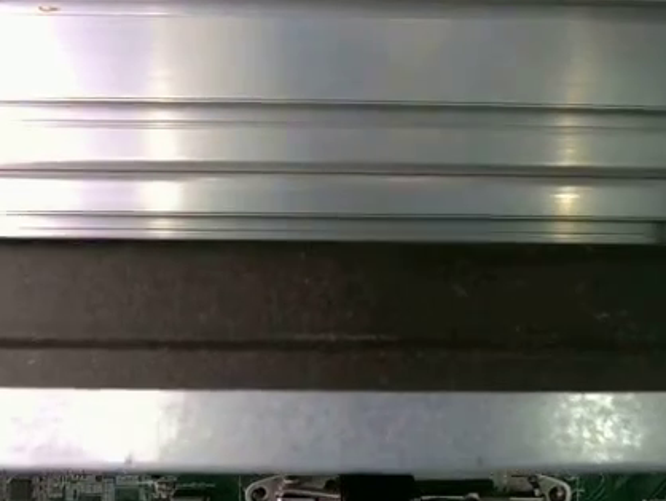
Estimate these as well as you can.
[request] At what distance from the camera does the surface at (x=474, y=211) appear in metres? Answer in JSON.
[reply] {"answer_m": 0.223}
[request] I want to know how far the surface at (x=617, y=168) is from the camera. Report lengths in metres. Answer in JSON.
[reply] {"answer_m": 0.221}
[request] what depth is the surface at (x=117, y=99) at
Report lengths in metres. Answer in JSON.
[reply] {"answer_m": 0.224}
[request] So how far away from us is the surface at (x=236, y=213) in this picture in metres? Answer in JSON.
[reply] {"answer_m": 0.224}
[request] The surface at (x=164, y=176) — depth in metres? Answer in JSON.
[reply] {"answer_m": 0.224}
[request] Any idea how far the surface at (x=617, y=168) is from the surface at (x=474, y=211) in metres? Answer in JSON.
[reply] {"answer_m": 0.053}
